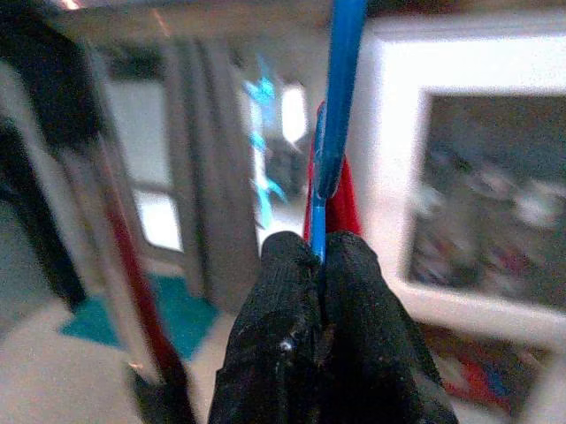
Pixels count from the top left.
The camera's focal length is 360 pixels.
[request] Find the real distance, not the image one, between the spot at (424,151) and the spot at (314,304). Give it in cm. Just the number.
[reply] 43.0
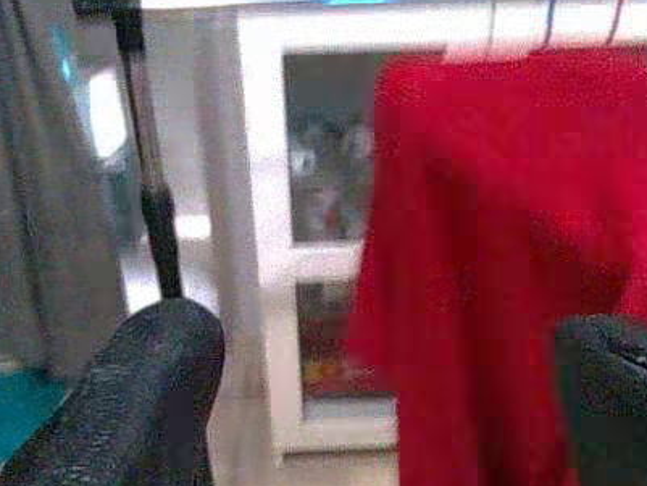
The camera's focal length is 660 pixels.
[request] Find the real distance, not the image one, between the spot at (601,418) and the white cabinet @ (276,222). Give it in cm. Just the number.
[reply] 92.0
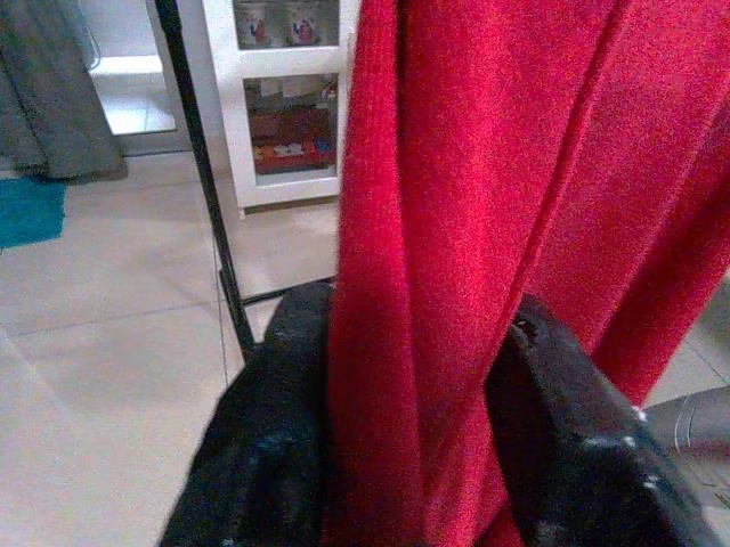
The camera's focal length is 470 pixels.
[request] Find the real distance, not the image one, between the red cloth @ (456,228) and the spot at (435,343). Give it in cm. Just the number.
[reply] 1.7
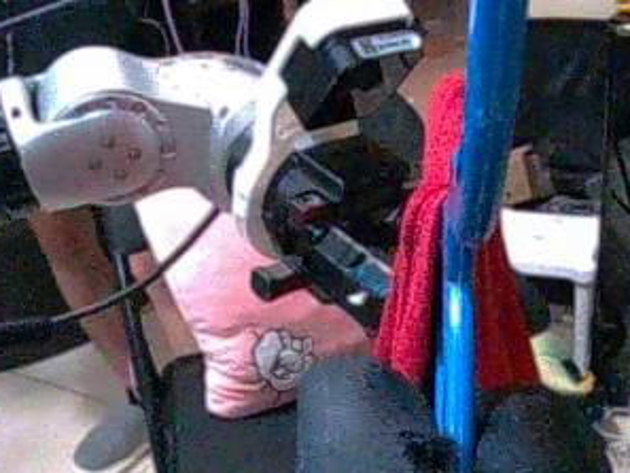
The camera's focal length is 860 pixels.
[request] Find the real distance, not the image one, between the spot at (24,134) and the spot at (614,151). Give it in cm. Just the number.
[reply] 112.3
